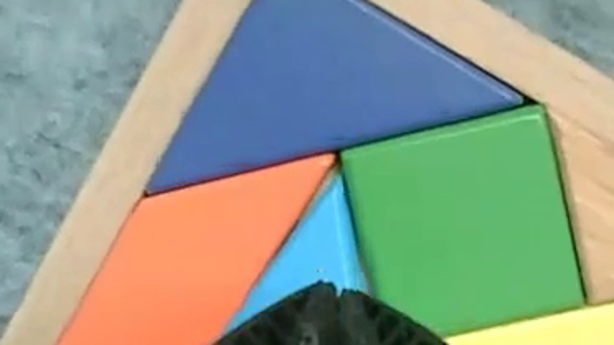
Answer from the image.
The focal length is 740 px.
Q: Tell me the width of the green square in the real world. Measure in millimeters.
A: Maybe 36 millimeters.
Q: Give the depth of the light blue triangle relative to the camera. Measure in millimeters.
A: Roughly 132 millimeters from the viewpoint.
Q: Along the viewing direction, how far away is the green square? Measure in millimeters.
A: 129 millimeters, roughly.
